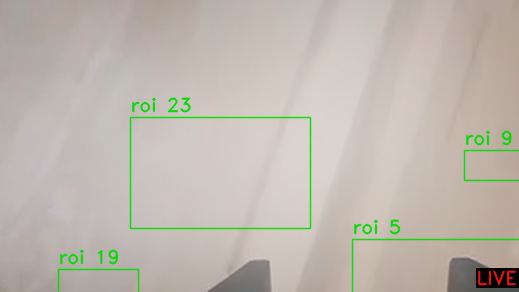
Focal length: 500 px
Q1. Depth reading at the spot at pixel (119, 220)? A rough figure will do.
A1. 12 inches.

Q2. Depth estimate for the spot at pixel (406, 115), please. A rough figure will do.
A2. 14 inches.

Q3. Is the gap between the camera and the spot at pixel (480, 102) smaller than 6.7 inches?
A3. No.

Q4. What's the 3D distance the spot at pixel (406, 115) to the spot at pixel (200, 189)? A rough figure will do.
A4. 6 inches.

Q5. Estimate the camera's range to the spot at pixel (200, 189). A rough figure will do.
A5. 12 inches.

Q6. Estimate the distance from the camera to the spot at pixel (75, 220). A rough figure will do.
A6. 12 inches.

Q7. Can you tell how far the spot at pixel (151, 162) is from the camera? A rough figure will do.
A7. 12 inches.

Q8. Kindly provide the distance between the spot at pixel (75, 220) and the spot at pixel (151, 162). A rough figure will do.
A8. 2 inches.

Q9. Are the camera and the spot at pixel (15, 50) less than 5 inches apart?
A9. No.

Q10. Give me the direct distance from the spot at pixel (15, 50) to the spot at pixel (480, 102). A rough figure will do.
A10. 12 inches.

